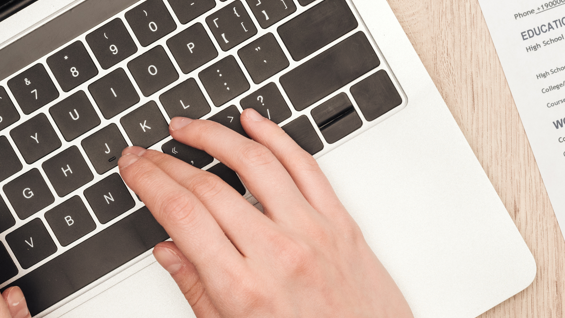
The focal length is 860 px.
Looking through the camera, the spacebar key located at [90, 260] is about 0.34m away.
